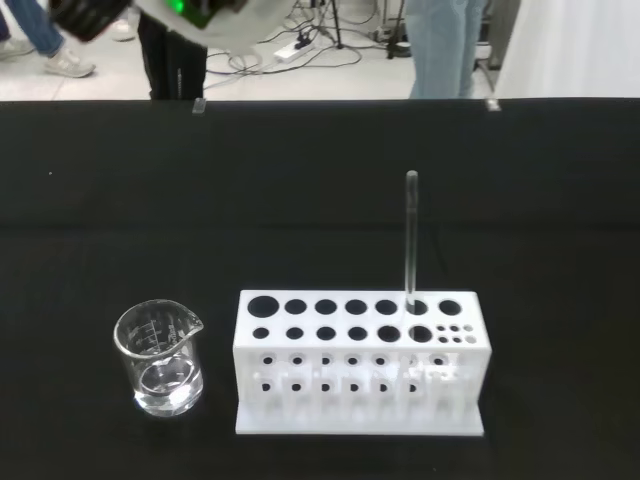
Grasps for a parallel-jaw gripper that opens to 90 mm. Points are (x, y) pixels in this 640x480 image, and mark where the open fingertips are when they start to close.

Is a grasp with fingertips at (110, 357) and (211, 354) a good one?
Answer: Yes

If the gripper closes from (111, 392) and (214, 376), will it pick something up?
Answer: No

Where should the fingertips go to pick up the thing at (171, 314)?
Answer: [[111, 362], [211, 333]]

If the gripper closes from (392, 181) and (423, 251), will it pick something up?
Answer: Yes

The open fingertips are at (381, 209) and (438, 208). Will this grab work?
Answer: Yes

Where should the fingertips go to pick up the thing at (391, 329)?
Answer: [[389, 194], [394, 216]]

